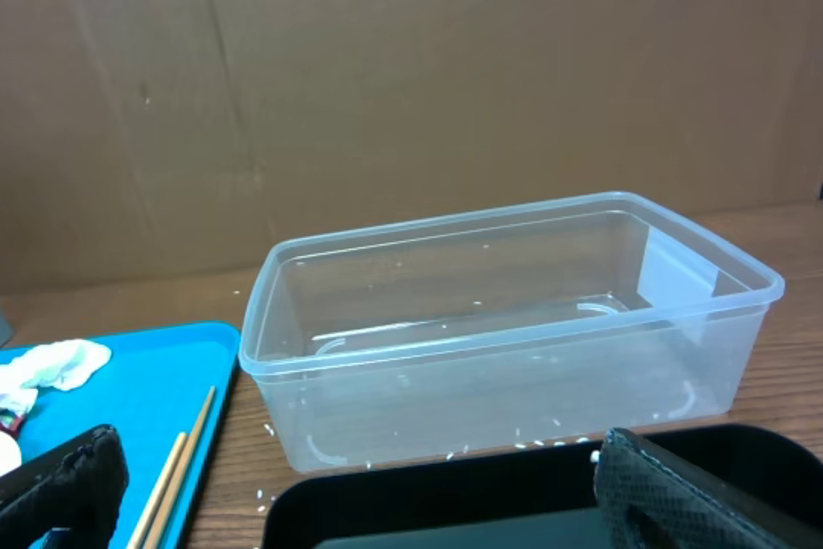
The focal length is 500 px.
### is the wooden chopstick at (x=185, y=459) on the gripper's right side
no

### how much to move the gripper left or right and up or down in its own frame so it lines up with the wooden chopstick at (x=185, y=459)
left: 12.2 cm, then down: 19.1 cm

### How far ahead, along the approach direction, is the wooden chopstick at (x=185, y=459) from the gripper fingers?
18.6 cm

